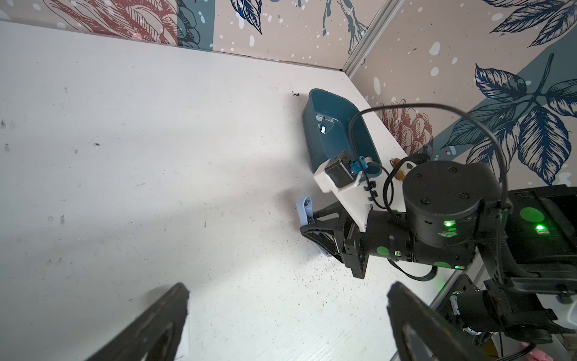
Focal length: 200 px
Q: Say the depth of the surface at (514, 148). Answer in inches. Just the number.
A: 20.5
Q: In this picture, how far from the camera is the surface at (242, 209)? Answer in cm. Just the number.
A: 34.0
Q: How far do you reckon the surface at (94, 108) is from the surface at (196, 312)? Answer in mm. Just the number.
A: 332
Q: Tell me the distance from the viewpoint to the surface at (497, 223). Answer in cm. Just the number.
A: 16.5
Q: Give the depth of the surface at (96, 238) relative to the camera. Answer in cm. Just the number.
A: 24.4
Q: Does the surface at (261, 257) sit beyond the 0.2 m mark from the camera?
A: Yes
